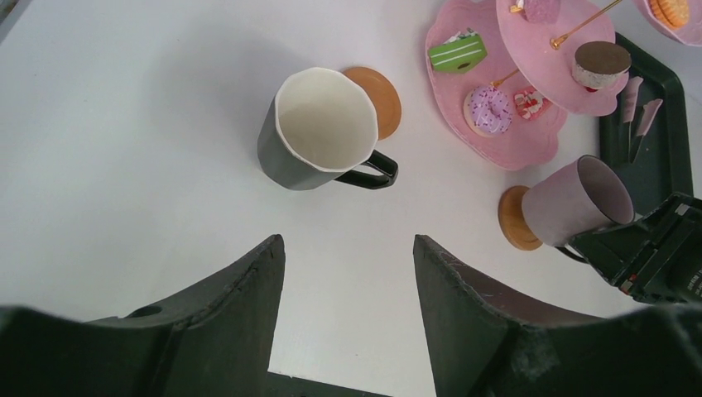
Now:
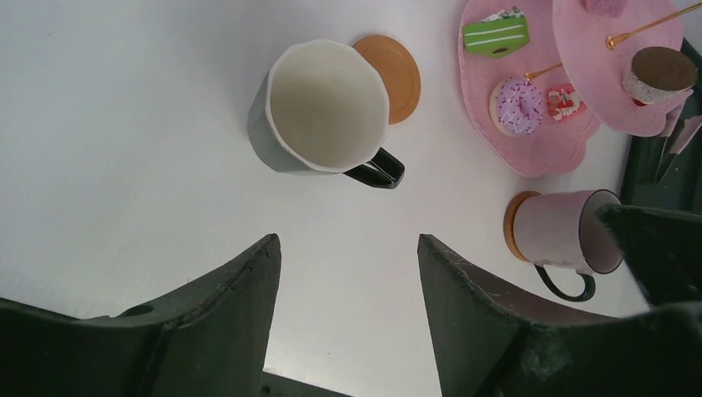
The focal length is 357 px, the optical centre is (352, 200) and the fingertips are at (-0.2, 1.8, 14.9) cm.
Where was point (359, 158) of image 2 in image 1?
[358, 158]
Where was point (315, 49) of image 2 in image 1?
[310, 76]
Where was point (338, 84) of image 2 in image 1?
[332, 105]
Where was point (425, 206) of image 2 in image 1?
[423, 208]
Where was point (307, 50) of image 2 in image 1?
[303, 77]
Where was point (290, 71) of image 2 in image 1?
[292, 98]
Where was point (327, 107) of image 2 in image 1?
[324, 129]
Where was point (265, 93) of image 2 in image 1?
[273, 114]
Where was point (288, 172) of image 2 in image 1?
[298, 185]
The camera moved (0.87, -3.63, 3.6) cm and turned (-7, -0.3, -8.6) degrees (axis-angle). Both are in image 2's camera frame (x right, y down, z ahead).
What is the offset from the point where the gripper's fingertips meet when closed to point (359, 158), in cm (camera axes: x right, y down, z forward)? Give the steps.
In image 1: (358, 158)
Lens distortion: small
Corrected for the turn = (358, 158) rotated by (7, 0.3, 8.6) degrees = (370, 115)
Parallax in y = 115 - 158 = -43 px
Pixels from centre = 115 - 200 = -85 px
Depth = (focal length · move down - pixels from centre · move ahead) / parallax = (357 · (-3.63) - (-85) · 3.6) / (-43) = (-1295.91 - (-306)) / (-43) = -989.91 / (-43) = 23.0 cm
Right of the camera = (x - centre x) · depth / focal length = (359 - 352) · 23.0 / 357 = 0.5 cm
Down from the camera = (y - centre y) · depth / focal length = (158 - 200) · 23.0 / 357 = -2.7 cm
From the fingertips = (right, down, depth) - fingertips = (0.5, -2.7, 23.0) - (-0.2, 1.8, 14.9) = (0.7, -4.5, 8.1) cm
Is that point where the fingertips would close? no
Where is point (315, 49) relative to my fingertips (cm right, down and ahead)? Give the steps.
In image 1: (310, 76)
Lens distortion: small
Corrected for the turn = (310, 76) rotated by (7, 0.3, 8.6) degrees = (333, 20)
Parallax in y = 20 - 49 = -29 px
Pixels from centre = 20 - 200 = -180 px
Depth = (focal length · move down - pixels from centre · move ahead) / parallax = (357 · (-3.63) - (-180) · 3.6) / (-29) = (-1295.91 - (-648)) / (-29) = -647.91 / (-29) = 22.3 cm
Right of the camera = (x - centre x) · depth / focal length = (315 - 352) · 22.3 / 357 = -2.3 cm
Down from the camera = (y - centre y) · depth / focal length = (49 - 200) · 22.3 / 357 = -9.4 cm
From the fingertips = (right, down, depth) - fingertips = (-2.3, -9.4, 22.3) - (-0.2, 1.8, 14.9) = (-2.1, -11.2, 7.4) cm
Is that point where the fingertips would close? no
